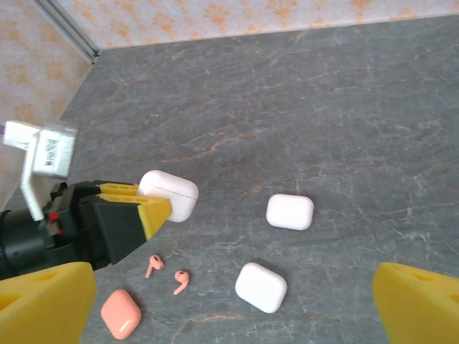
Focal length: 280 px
If someone accidentally deleted half the image and the white case at (160, 184) vanished, which half went, right or left? -> left
A puck slides from the white case at (160, 184) horizontally toward the left border of the image. Will it go over the image's central vertical line? -> no
